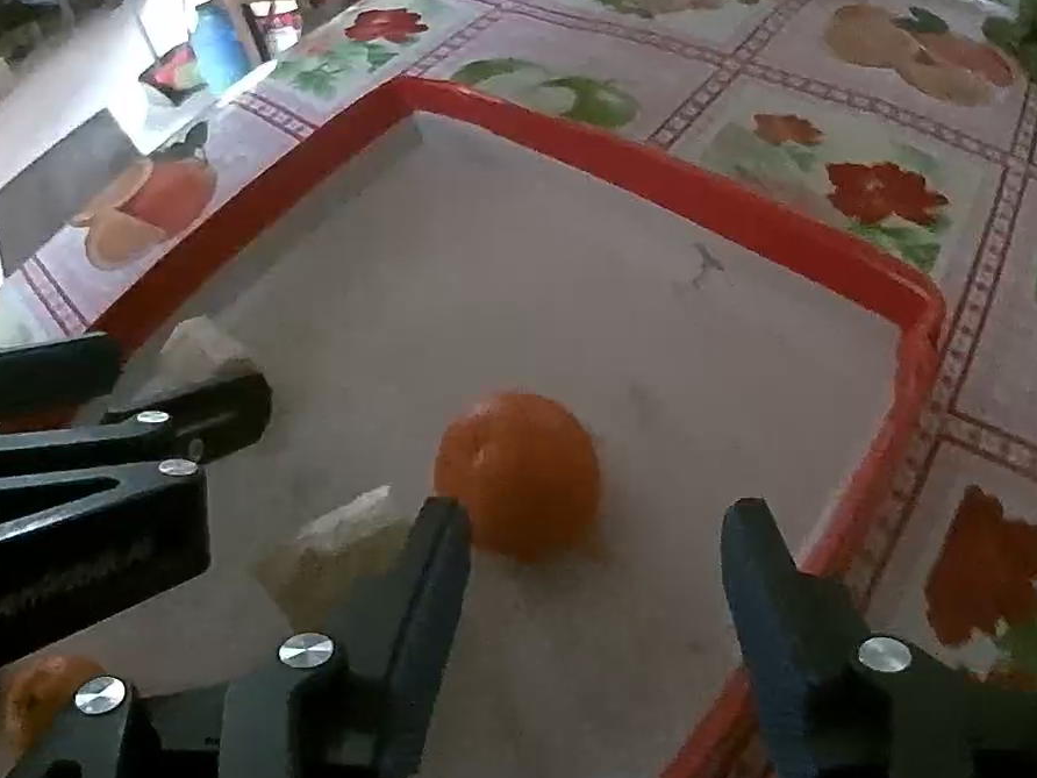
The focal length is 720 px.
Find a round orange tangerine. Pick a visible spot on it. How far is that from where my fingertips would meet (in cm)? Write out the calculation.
Where the fingertips would meet: at (592, 529), depth ≈ 12.9 cm
Round orange tangerine: at (517, 473), depth ≈ 14.2 cm
Ahead = object depth − fingertip depth = 14.2 − 12.9 = 1.3 cm
Right of the fingertips ≈ -1.5 cm
Down from the fingertips ≈ -0.8 cm
Distance = √(ahead² + right² + down²) = √(1.3² + (-1.5)² + (-0.8)²) = 2.1 cm
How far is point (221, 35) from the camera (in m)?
1.401
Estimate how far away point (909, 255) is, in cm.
20.4
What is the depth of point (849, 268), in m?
0.172
